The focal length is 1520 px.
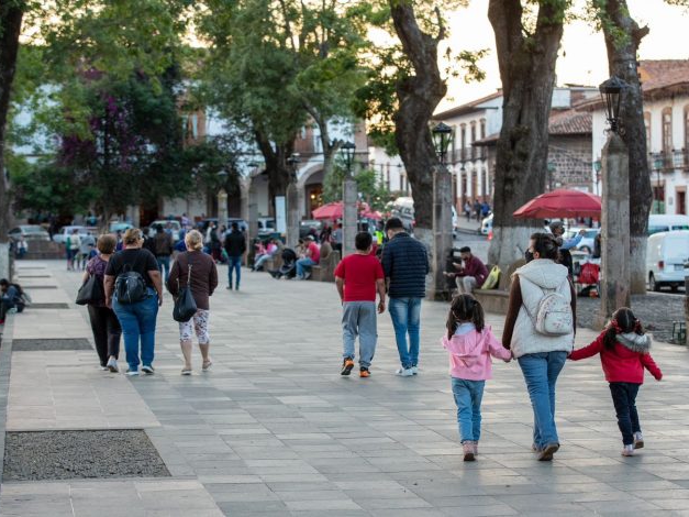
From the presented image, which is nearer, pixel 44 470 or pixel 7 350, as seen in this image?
pixel 44 470

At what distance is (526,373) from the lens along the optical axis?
982 cm

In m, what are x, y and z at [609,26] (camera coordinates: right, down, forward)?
(4.28, -3.74, 24.50)

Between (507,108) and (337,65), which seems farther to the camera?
(337,65)

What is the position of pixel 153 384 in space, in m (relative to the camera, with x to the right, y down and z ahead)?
(-1.82, 1.20, 14.49)

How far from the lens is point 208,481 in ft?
29.4

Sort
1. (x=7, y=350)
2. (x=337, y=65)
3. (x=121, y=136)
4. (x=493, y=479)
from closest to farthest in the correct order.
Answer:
(x=493, y=479)
(x=7, y=350)
(x=337, y=65)
(x=121, y=136)

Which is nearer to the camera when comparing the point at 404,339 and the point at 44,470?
the point at 44,470

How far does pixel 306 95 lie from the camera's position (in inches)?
2037

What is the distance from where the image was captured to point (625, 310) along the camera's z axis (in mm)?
9978

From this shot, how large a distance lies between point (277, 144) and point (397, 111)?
23.3 meters

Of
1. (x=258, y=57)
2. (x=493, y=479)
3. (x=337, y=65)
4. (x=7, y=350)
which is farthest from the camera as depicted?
(x=258, y=57)

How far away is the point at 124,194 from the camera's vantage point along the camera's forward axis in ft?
221

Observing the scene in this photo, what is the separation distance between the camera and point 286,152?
56956mm

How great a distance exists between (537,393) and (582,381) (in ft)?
15.7

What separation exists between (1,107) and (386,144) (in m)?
14.0

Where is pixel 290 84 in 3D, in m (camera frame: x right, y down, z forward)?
(-1.85, -5.97, 52.02)

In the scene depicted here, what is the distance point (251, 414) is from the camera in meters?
12.1

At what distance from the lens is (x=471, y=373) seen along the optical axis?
32.8 feet

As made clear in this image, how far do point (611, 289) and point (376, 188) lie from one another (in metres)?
42.3

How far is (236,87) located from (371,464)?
4517cm

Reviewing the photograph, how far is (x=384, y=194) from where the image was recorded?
203 feet

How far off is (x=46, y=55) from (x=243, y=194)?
42058 mm
